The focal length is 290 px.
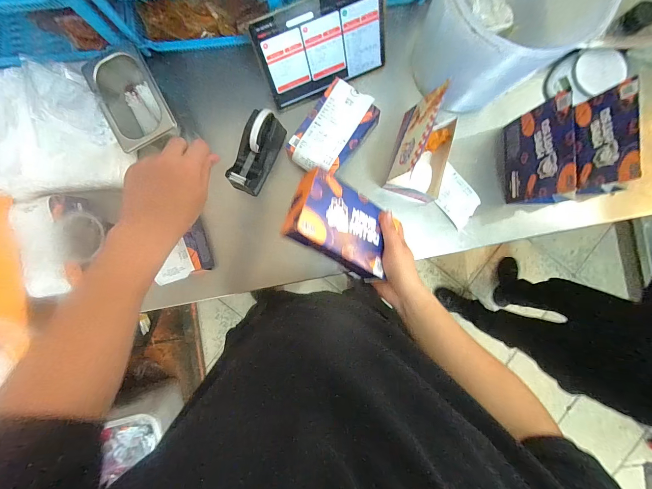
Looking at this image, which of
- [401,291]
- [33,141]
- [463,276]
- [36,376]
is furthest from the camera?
[463,276]

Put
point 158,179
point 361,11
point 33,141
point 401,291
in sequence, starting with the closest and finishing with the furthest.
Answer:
1. point 158,179
2. point 401,291
3. point 361,11
4. point 33,141

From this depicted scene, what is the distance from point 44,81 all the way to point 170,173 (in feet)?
1.49

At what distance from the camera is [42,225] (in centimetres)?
57.1

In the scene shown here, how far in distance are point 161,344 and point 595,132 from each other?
174.3 cm

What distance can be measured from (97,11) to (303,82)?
0.35 meters

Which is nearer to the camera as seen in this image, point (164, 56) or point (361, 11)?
point (361, 11)

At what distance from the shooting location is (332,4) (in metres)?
0.51

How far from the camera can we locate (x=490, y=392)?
368mm

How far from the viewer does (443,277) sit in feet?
5.11

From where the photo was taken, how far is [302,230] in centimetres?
39.5

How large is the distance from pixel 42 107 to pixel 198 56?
303 millimetres

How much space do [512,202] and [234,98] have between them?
0.66m

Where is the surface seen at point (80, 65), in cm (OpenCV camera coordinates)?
(-46.0, -33.6, 54.6)

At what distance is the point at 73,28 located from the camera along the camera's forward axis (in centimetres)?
55.3

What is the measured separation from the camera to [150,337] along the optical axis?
4.649 feet

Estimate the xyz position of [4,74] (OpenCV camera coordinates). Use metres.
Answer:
(-0.616, -0.325, 0.558)

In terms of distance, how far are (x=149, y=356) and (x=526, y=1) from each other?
1860 mm

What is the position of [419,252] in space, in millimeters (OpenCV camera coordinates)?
(220, 19, 687)

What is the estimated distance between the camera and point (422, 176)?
61.4cm

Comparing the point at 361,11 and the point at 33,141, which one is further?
the point at 33,141

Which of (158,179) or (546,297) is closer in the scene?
(158,179)

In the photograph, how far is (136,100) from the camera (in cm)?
60.2
